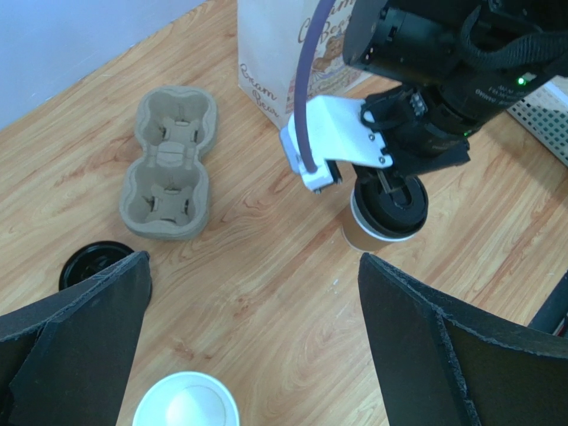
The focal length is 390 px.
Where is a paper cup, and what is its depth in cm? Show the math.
Pixel: (188, 400)
Edges: (142, 398), (233, 398)
Apparent span = 233 - 142 = 91 px
Actual span ~ 7.6 cm
Distance = focal length * actual span / apparent span = 390 * 7.6 / 91 = 32.6 cm
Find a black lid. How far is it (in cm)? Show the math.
Pixel: (393, 212)
Edges: (358, 209), (427, 207)
Apparent span = sqrt((427 - 358)**2 + (209 - 207)**2) = 69 px
Actual span ~ 7.6 cm
Distance = focal length * actual span / apparent span = 390 * 7.6 / 69 = 43.0 cm
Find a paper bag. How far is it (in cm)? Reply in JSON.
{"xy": [272, 19], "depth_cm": 43.3}
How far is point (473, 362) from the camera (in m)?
0.070
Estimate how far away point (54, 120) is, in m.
0.572
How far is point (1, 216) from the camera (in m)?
0.514
